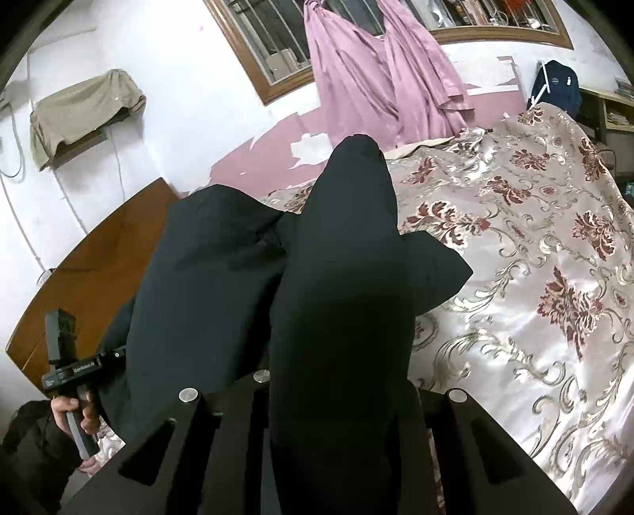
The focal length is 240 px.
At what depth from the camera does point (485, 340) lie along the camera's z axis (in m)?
0.220

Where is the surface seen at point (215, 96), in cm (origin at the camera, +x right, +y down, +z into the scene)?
(-53.9, -89.8, 96.3)

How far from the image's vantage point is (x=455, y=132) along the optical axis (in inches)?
31.13

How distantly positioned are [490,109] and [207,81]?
1.392 m

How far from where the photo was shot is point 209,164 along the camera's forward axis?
1.255m

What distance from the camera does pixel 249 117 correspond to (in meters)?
1.031

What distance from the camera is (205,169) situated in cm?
128.0

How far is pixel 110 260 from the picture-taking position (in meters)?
0.912

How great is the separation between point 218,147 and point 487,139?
131.8 cm

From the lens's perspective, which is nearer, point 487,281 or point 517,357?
point 517,357

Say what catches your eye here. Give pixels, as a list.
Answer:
- bedspread [535, 297]
- wooden headboard [91, 269]
- navy bag [557, 89]
- black garment [222, 277]

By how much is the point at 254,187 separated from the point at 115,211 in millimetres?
840

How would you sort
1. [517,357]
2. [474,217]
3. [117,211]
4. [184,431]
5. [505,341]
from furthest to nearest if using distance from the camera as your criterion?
[117,211]
[474,217]
[505,341]
[517,357]
[184,431]

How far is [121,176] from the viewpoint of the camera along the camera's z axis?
1.031m

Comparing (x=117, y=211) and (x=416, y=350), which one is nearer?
(x=416, y=350)

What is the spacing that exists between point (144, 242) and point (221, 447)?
4.737ft

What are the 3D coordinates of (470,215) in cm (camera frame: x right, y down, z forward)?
(26.8, -9.2, 36.2)

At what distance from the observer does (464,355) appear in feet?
0.714
